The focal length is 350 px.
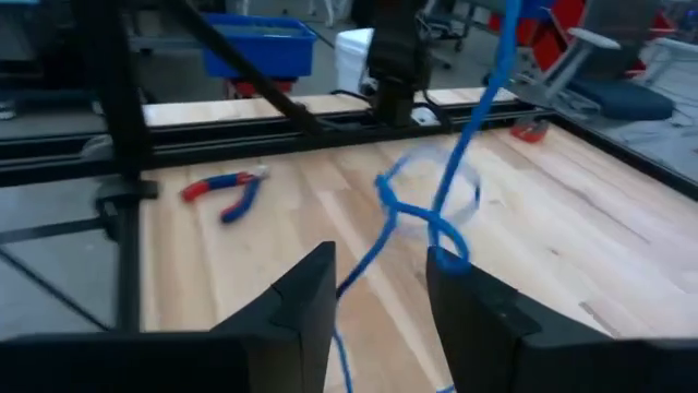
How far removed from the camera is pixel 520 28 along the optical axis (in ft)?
9.987

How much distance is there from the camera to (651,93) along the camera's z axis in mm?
1859

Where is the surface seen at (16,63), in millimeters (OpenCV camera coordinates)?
(-1671, -672, 1755)

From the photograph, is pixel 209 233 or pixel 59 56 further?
pixel 59 56

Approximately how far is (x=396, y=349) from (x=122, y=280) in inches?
9.12

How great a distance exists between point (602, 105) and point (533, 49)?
4.848ft

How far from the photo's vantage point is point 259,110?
550mm

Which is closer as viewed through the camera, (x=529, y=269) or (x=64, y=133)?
(x=529, y=269)

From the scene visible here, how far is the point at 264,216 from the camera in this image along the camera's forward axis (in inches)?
14.73

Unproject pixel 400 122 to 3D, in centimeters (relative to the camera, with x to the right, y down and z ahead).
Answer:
(7.6, -11.4, 53.6)

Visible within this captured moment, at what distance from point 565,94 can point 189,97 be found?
7.161 ft

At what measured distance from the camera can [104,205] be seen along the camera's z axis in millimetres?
359

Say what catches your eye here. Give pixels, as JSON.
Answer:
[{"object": "cord", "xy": [437, 213]}]

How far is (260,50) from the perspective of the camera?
167.7 cm

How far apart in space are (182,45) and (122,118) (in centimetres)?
211.9

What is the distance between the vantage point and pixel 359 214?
39.7 cm

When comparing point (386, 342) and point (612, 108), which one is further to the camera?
point (612, 108)

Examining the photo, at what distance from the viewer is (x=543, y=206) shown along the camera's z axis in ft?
1.492
